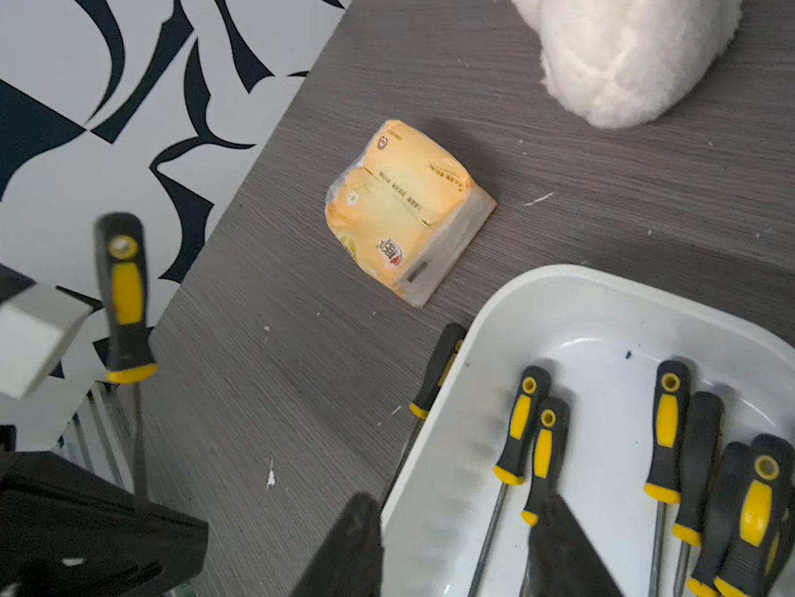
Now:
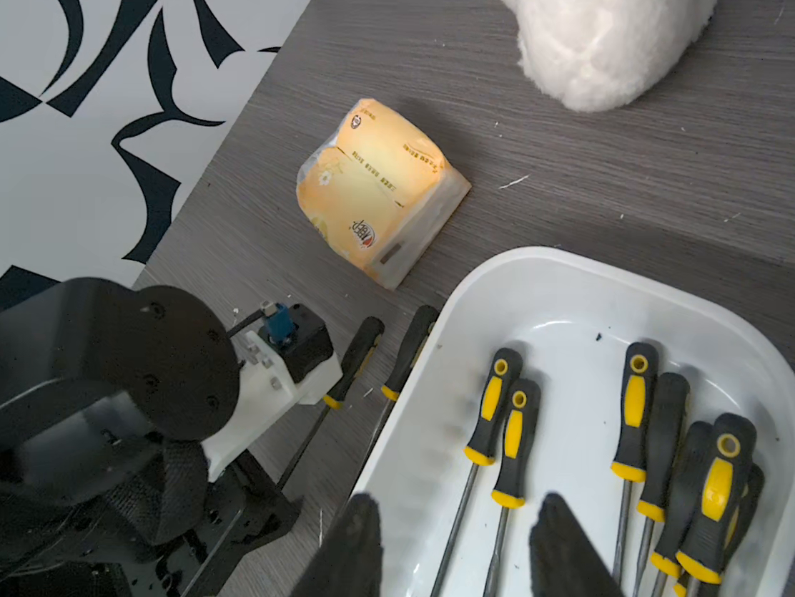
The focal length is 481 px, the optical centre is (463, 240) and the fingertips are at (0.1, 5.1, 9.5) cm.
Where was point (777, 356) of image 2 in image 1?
out of view
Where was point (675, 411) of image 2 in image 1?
[709, 432]
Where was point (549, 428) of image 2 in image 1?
[579, 447]
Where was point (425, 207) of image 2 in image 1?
[451, 225]
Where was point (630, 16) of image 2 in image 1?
[653, 33]
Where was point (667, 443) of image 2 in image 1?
[702, 464]
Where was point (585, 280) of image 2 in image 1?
[614, 297]
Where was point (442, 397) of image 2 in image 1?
[470, 416]
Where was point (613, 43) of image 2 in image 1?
[637, 60]
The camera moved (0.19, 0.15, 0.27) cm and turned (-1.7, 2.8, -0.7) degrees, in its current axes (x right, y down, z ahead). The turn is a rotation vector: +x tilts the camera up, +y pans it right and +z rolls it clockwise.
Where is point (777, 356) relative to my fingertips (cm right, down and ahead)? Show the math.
Same point in image 1: out of view, so can't triangulate
Depth by eye ≈ 17.2 cm
Right of the camera ≈ 11.3 cm
Down from the camera ≈ 3.9 cm
From the fingertips = (right, down, depth) - fingertips = (11.3, 3.9, 17.2) - (0.1, 5.1, 9.5) = (11.2, -1.2, 7.7) cm
Would the fingertips close on that exact spot? no
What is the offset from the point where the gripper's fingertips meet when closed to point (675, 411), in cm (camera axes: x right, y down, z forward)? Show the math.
Same point in image 1: (709, 432)
Lens distortion: small
Without the rotation = (709, 432) rotated by (1.7, -2.8, 0.7) degrees = (675, 414)
Disparity in y = 414 - 411 = 3 px, too small to triangulate
Depth by eye ≈ 22.1 cm
Right of the camera ≈ 9.8 cm
Down from the camera ≈ 7.3 cm
From the fingertips = (right, down, depth) - fingertips = (9.8, 7.3, 22.1) - (0.1, 5.1, 9.5) = (9.7, 2.2, 12.6) cm
Would the fingertips close on that exact spot? no
